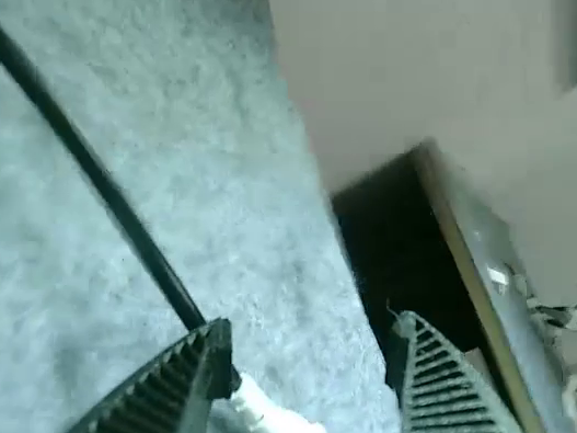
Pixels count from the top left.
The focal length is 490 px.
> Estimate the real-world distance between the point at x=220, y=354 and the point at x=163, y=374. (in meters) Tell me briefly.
Estimated: 0.02 m.
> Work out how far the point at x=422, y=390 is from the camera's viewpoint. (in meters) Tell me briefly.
0.10 m from the camera.
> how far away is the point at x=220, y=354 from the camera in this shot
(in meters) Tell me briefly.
Looks like 0.12 m.
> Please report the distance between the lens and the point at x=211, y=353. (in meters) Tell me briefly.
0.11 m.
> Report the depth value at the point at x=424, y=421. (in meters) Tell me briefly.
Roughly 0.09 m.
